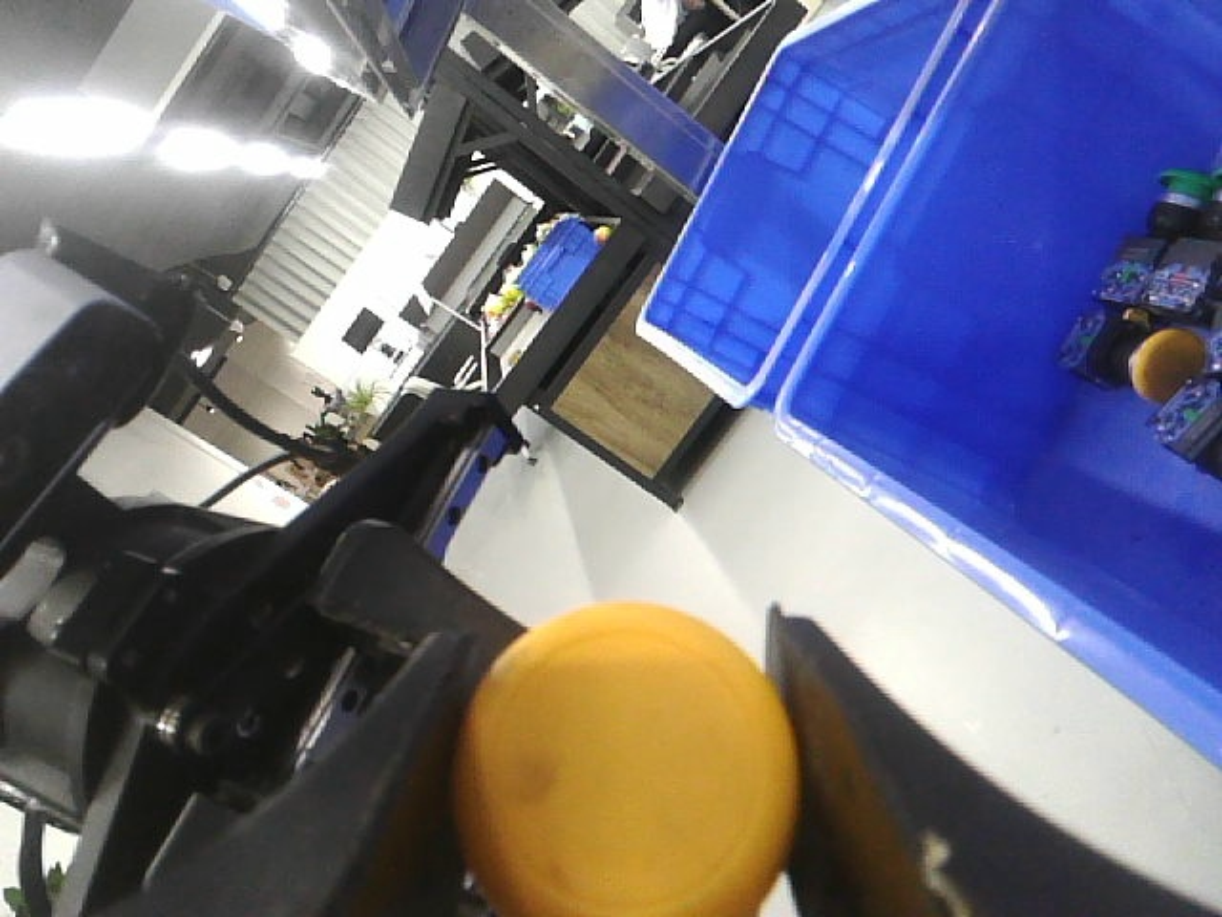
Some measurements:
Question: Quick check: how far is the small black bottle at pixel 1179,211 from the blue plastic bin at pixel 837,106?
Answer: The blue plastic bin at pixel 837,106 lies at a distance from the small black bottle at pixel 1179,211 of about 0.479 m.

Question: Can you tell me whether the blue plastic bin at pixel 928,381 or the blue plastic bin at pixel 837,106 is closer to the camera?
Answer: Depth-wise, of the blue plastic bin at pixel 928,381 and the blue plastic bin at pixel 837,106, the nearer is the blue plastic bin at pixel 928,381.

